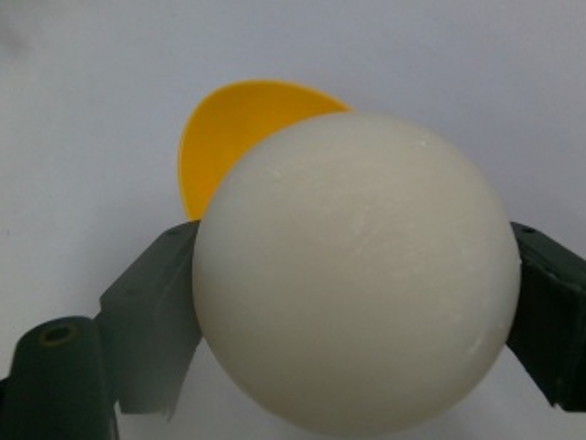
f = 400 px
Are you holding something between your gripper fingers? Yes, there is something held between my gripper fingers.
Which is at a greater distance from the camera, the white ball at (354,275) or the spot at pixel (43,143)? the spot at pixel (43,143)
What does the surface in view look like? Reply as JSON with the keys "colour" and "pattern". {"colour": "white", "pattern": "plain"}
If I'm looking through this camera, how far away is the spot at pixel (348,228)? roughly 6.9 centimeters
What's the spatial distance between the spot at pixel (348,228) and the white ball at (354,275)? roughly 0.8 centimeters
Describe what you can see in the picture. A smooth off-white ball is held between two dark gripper fingers, partly hiding a yellow-orange curved object on a pale, plain surface.
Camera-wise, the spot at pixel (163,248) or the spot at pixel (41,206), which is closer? the spot at pixel (163,248)
